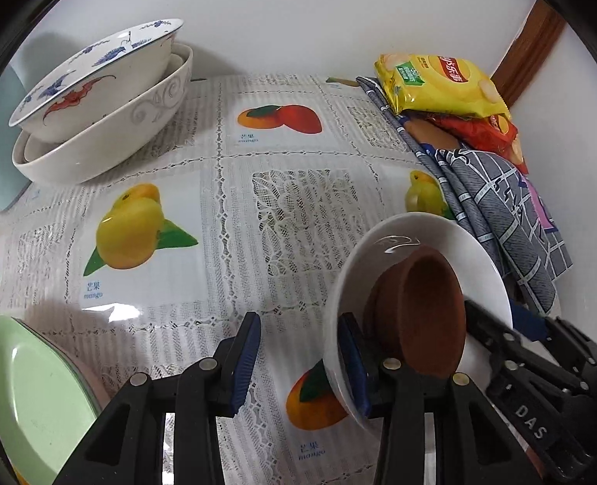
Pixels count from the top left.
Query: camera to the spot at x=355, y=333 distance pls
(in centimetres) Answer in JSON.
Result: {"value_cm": 8.8}
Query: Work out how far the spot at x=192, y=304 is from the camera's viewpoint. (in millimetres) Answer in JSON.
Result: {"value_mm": 126}
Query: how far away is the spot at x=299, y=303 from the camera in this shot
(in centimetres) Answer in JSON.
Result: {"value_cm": 13.9}
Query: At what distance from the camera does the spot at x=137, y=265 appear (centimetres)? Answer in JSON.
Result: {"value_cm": 12.6}
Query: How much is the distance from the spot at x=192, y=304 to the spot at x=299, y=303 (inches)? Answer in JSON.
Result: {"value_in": 2.5}
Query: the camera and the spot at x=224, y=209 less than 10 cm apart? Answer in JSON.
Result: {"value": false}
